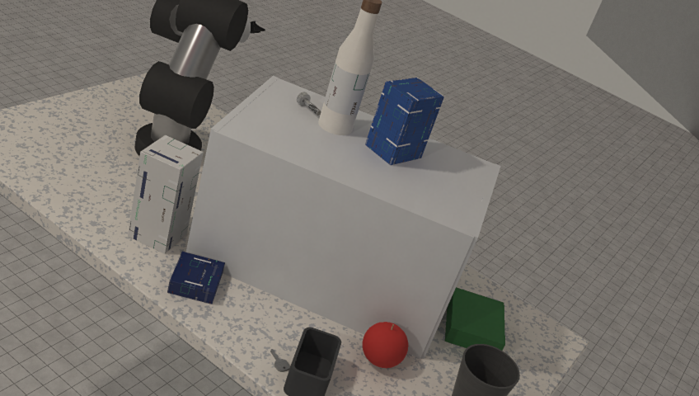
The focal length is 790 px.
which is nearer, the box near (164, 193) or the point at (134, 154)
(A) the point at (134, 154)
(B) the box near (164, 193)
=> (B) the box near (164, 193)
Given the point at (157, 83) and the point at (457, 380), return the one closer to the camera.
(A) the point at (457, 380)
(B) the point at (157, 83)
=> (A) the point at (457, 380)
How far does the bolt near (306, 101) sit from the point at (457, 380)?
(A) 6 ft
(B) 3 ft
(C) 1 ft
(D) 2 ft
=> (D) 2 ft
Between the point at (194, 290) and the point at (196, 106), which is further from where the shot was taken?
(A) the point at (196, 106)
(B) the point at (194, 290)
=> (A) the point at (196, 106)
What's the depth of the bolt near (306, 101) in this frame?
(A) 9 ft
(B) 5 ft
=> (B) 5 ft
